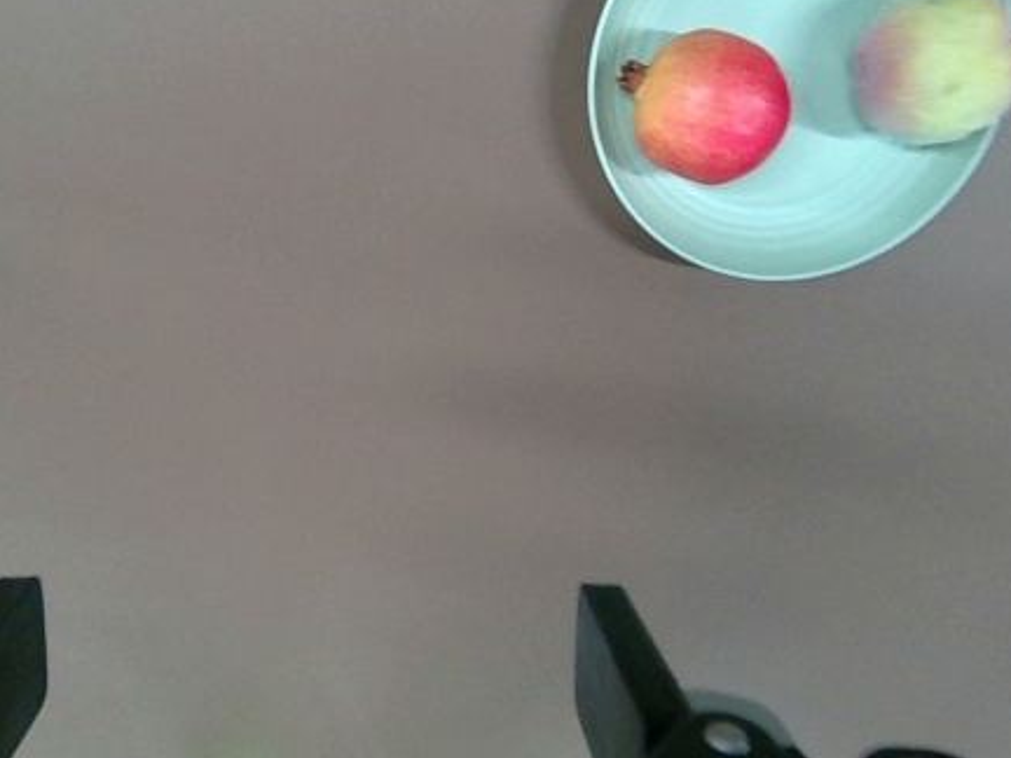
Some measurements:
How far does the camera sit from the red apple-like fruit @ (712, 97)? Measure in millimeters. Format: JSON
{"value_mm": 434}
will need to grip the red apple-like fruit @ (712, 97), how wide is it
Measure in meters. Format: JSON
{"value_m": 0.07}
